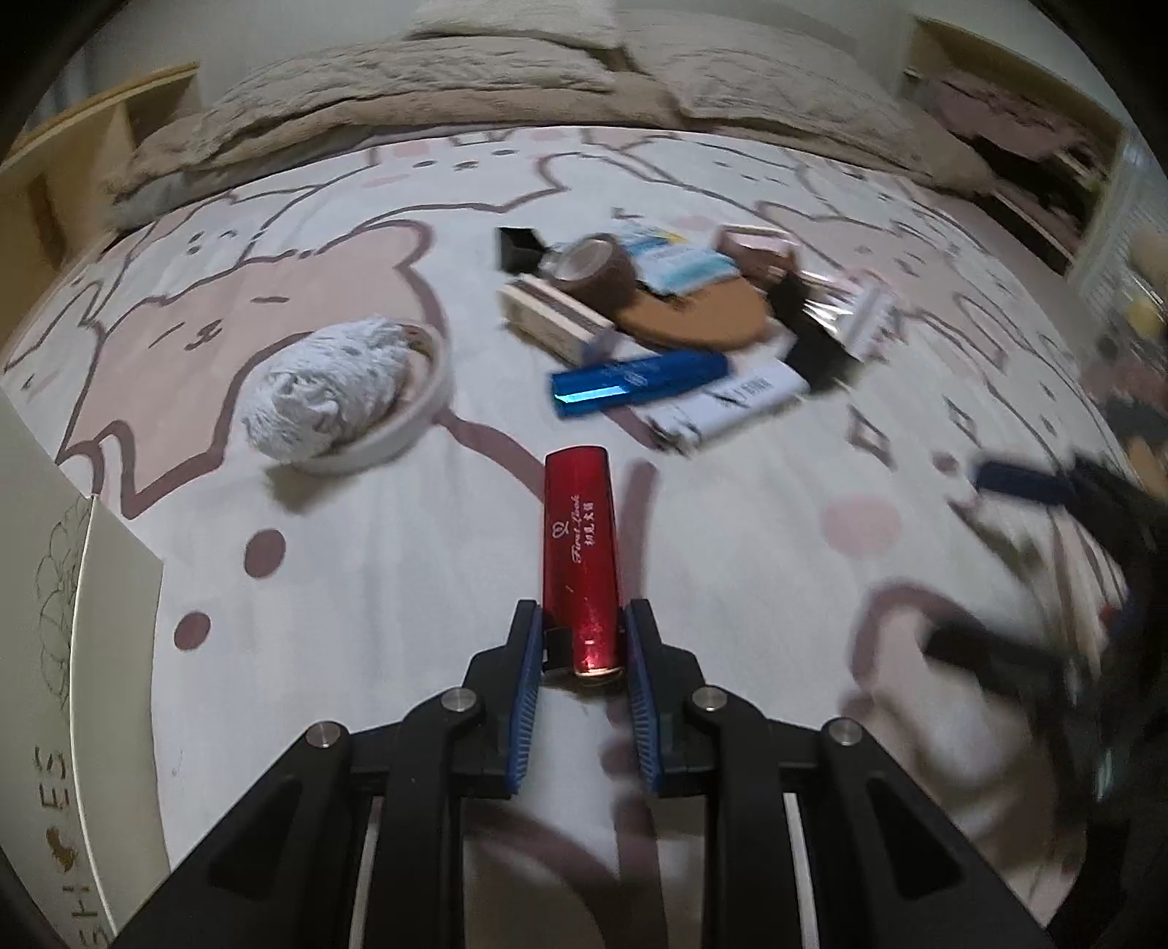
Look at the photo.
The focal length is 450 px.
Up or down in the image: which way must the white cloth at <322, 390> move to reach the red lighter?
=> down
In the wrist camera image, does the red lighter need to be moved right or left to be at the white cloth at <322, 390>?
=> left
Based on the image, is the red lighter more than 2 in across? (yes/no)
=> no
